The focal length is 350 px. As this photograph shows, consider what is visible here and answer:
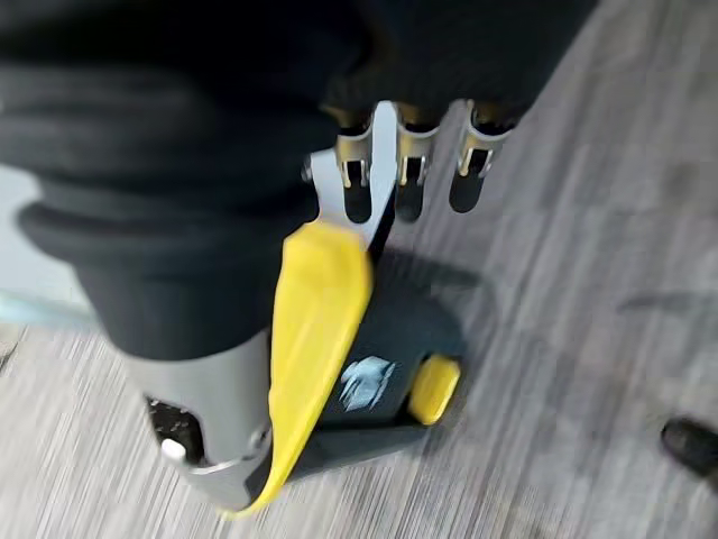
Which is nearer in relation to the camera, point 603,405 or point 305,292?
point 305,292

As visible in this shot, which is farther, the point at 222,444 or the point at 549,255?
the point at 549,255

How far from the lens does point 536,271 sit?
0.652 meters

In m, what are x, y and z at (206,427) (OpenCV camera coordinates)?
(-0.026, 0.027, 0.068)

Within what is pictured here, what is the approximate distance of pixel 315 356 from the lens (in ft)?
1.252

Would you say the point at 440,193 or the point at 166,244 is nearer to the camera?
the point at 166,244

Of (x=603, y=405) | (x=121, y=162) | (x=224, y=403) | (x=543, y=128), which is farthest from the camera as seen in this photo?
(x=543, y=128)

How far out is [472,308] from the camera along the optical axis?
70.2cm

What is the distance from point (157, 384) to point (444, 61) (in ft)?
0.250

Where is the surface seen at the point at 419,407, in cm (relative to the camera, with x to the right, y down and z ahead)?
(14.1, 22.1, 66.2)

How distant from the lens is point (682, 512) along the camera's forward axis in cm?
46.9

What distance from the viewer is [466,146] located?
13.6 cm

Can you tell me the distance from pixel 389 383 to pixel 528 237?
39.3cm

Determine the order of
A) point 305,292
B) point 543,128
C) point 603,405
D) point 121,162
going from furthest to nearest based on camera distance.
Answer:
point 543,128
point 603,405
point 305,292
point 121,162

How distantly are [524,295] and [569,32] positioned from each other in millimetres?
663

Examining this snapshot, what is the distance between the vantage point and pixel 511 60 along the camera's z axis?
0.219 feet

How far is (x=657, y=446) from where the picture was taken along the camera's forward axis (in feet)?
1.645

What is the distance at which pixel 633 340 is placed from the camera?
1.798ft

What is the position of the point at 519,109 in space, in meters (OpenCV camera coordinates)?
(0.045, -0.046, 0.092)

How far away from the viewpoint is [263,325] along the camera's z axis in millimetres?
65

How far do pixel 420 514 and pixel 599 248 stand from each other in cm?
57.2

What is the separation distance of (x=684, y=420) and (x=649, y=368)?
0.077 m

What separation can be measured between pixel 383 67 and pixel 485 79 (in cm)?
2.1
